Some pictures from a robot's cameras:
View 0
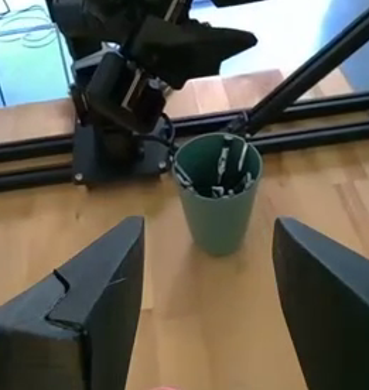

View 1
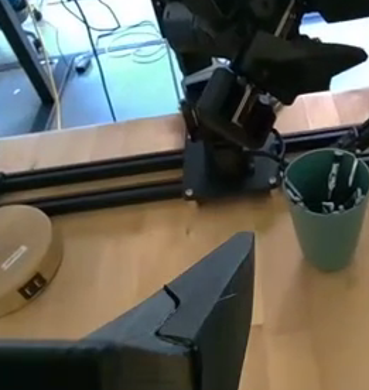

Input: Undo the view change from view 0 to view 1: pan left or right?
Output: right
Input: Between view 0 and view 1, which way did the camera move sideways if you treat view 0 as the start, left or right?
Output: left
